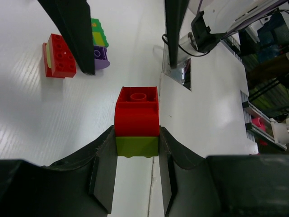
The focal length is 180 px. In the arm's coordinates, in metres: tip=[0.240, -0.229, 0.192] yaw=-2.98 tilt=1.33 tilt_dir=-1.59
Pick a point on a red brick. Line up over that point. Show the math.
Red brick: at (136, 110)
Going straight down, the gripper lands at: (138, 130)
Offset right in the image ≈ -0.016 m
Offset up in the image ≈ 0.007 m
Image right, in the arm's axes = (cos(yaw), sin(yaw)) = (cos(-2.98), sin(-2.98)) = (-0.987, -0.161)
Image up, in the arm's axes = (-sin(yaw), cos(yaw)) = (0.161, -0.987)
Move = offset right * image right + offset up * image up = -0.016 * (-0.987, -0.161) + 0.007 * (0.161, -0.987) = (0.017, -0.004) m
New position = tip + move = (0.240, -0.229) + (0.017, -0.004) = (0.257, -0.233) m
Length of the move = sqrt(0.017^2 + (-0.004)^2) = 0.017 m
Lined up already (within 0.02 m)? 0.017 < 0.02, so yes
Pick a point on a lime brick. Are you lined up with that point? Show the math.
Lime brick: at (136, 146)
Going straight down, the gripper lands at: (138, 130)
Offset right in the image ≈ -0.008 m
Offset up in the image ≈ -0.016 m
Image right, in the arm's axes = (cos(yaw), sin(yaw)) = (cos(-2.98), sin(-2.98)) = (-0.987, -0.161)
Image up, in the arm's axes = (-sin(yaw), cos(yaw)) = (0.161, -0.987)
Move = offset right * image right + offset up * image up = -0.008 * (-0.987, -0.161) + (-0.016) * (0.161, -0.987) = (0.005, 0.017) m
New position = tip + move = (0.240, -0.229) + (0.005, 0.017) = (0.245, -0.212) m
Length of the move = sqrt(0.005^2 + 0.017^2) = 0.018 m
Lined up (within 0.02 m)? 0.018 < 0.02, so yes
